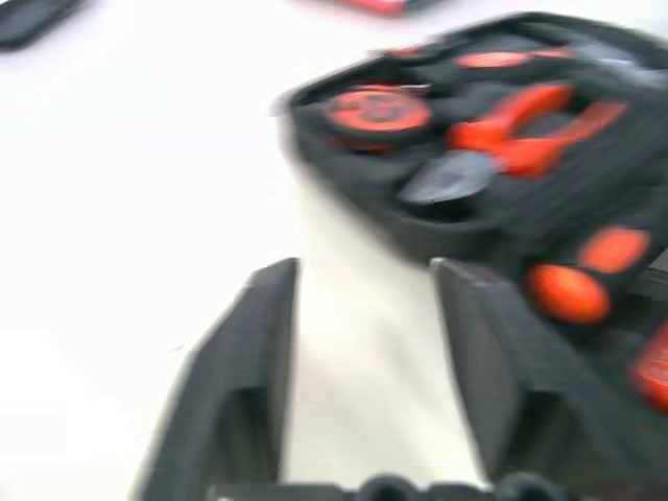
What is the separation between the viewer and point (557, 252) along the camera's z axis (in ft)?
0.507

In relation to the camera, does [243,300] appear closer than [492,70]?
Yes

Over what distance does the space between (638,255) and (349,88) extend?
156 millimetres

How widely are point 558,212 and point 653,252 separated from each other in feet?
0.121

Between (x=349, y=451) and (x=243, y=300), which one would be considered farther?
(x=349, y=451)

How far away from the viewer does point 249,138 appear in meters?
0.239

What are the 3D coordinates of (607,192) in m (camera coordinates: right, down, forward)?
(0.110, -0.024, 0.163)

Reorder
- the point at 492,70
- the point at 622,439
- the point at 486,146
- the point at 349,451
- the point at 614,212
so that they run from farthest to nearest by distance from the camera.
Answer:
the point at 492,70 → the point at 486,146 → the point at 614,212 → the point at 349,451 → the point at 622,439

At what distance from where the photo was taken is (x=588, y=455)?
0.067 meters

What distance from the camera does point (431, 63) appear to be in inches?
9.60

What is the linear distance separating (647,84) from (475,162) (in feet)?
0.467

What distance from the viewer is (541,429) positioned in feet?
0.250

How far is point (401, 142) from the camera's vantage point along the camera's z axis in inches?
7.66

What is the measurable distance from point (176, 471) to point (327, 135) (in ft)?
0.562

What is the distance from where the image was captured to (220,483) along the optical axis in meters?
0.068

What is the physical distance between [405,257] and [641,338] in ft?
0.278

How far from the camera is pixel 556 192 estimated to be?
6.49 inches

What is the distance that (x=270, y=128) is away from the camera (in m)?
0.246

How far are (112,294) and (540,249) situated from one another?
170 millimetres

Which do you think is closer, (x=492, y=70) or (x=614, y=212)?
(x=614, y=212)

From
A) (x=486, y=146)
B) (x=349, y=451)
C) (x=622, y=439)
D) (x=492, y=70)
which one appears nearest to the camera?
(x=622, y=439)

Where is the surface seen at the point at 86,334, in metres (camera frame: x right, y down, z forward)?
(-0.094, 0.031, 0.156)

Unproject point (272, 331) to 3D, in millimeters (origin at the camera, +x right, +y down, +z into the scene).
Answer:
(-11, 14, 72)
